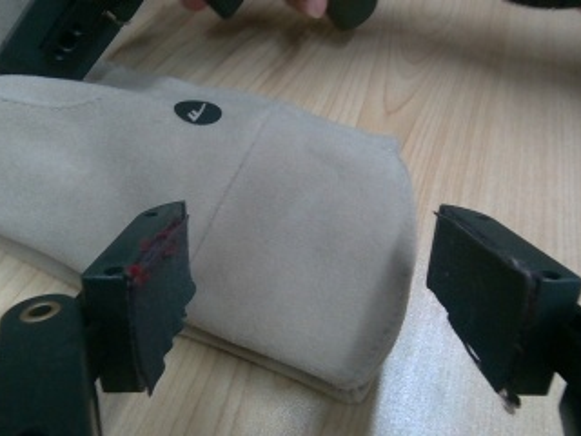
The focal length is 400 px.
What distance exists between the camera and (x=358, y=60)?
7.98 inches

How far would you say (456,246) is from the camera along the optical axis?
0.291 ft

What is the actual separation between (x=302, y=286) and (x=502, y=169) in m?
0.12

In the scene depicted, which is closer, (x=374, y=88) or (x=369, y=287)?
(x=369, y=287)

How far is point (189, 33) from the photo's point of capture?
0.641 feet

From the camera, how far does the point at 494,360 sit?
77 mm

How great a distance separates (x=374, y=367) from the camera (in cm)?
11.0

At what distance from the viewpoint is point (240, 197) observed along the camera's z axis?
0.11m

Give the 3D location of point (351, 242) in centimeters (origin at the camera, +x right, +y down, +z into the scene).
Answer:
(1.6, 0.7, 10.6)

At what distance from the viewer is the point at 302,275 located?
0.10 metres

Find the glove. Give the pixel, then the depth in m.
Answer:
(289, 226), 0.105 m

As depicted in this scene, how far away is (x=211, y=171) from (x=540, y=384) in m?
0.09

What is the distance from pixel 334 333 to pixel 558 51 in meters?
0.24

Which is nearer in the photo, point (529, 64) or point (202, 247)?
point (202, 247)

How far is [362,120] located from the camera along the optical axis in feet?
0.58

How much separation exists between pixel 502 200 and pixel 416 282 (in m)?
0.06

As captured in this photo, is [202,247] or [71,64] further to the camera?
[71,64]

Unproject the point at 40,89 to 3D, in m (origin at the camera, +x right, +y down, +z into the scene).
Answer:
(-0.074, -0.038, 0.113)
